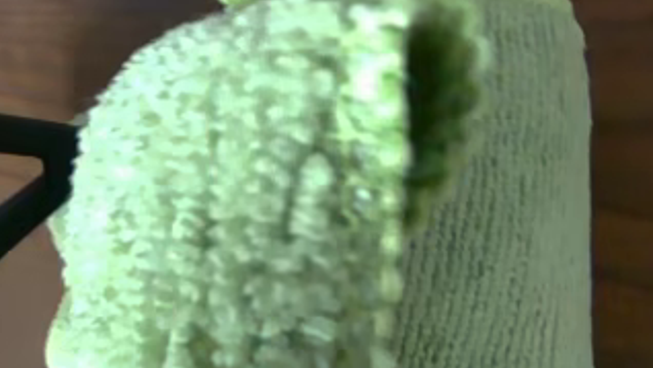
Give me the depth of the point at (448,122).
roughly 3.0 in
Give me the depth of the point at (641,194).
roughly 6.5 in
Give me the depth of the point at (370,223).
roughly 2.8 in
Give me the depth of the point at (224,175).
roughly 2.8 in
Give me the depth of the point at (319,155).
roughly 2.8 in
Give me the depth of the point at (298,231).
roughly 2.7 in
